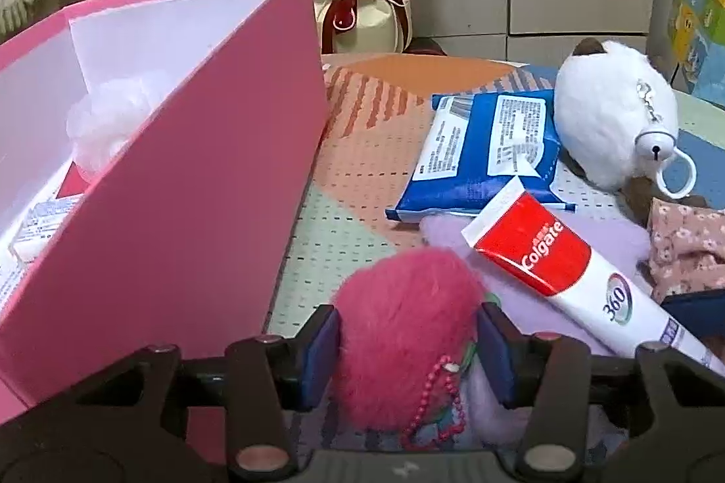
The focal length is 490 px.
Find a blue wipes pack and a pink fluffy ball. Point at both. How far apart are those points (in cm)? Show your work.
Blue wipes pack: pixel (486, 138), depth ~ 26.9 cm
Pink fluffy ball: pixel (405, 311), depth ~ 14.7 cm
Offset across the image ~ 8.2 cm
Depth offset = 26.9 - 14.7 = 12.2 cm
Distance = sqrt(offset across the image**2 + depth offset**2) = sqrt(8.2**2 + 12.2**2) = 14.7 cm
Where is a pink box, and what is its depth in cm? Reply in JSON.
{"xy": [172, 248], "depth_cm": 12.5}
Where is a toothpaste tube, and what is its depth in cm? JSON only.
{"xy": [512, 230], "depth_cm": 16.7}
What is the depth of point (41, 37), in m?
0.269
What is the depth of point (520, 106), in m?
0.287
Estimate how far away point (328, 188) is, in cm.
27.9
